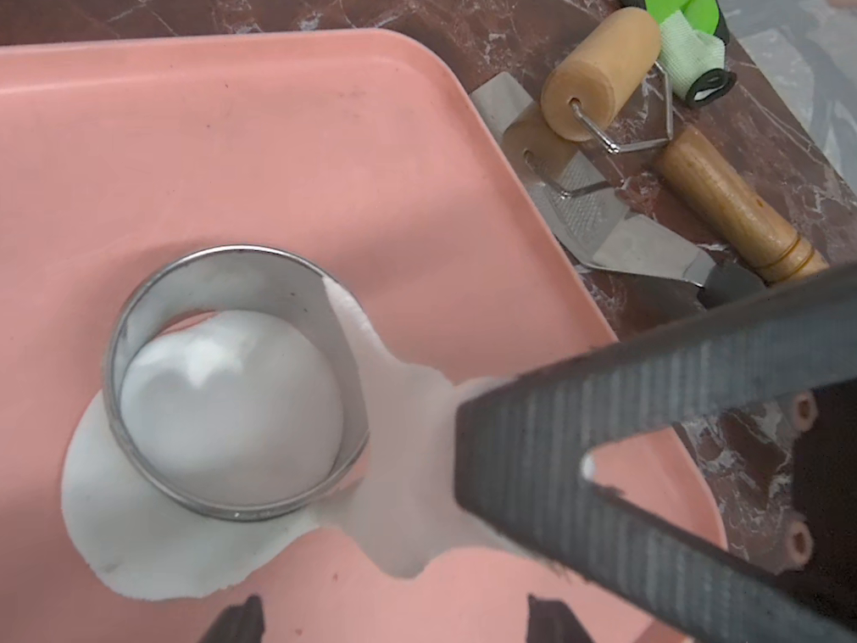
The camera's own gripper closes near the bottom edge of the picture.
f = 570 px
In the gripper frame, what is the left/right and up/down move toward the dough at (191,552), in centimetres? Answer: Left 5.5 centimetres, down 3.9 centimetres.
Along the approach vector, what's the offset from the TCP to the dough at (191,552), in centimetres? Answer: About 5.0 centimetres.
